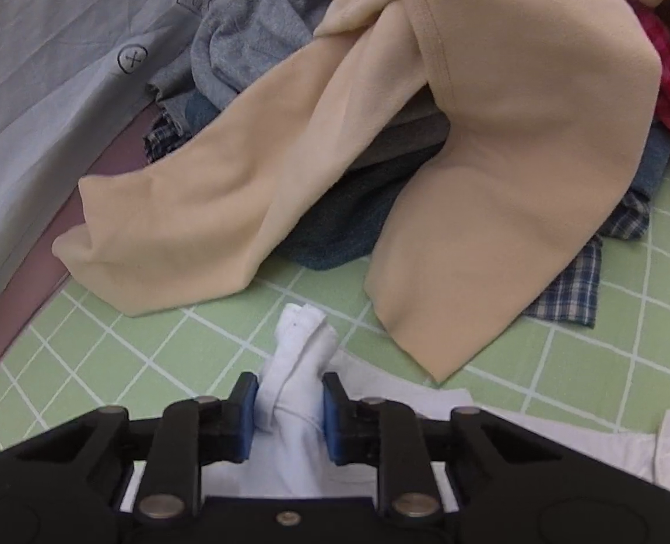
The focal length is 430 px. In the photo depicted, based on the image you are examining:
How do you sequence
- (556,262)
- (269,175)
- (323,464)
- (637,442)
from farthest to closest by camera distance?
(269,175) → (556,262) → (637,442) → (323,464)

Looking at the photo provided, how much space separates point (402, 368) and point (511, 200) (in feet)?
0.311

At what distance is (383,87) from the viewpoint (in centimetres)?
16.8

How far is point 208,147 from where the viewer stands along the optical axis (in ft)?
0.773

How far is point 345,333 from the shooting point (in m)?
0.216

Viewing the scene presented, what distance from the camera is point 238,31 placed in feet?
0.883

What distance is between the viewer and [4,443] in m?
0.204

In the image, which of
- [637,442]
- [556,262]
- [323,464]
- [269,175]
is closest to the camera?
[323,464]

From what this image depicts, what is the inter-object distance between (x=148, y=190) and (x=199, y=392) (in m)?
0.118

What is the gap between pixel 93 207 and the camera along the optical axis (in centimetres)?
22.0

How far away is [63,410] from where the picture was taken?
0.215 metres

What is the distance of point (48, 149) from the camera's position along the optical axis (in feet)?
0.842

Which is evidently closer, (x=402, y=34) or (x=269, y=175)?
(x=402, y=34)

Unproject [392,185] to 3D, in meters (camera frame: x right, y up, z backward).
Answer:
(0.032, 0.047, -0.234)

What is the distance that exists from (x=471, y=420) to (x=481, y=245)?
13.0cm

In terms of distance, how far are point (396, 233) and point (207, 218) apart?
10.2 cm

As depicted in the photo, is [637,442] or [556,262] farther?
[556,262]

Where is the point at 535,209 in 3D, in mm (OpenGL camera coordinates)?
(94, 29, -188)

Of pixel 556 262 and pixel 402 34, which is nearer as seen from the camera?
pixel 402 34

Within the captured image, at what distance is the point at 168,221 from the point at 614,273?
0.248 meters

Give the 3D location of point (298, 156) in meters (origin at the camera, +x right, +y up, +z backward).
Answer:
(-0.017, 0.054, -0.198)

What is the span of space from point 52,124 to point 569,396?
36.3 cm

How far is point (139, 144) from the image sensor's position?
33.1cm
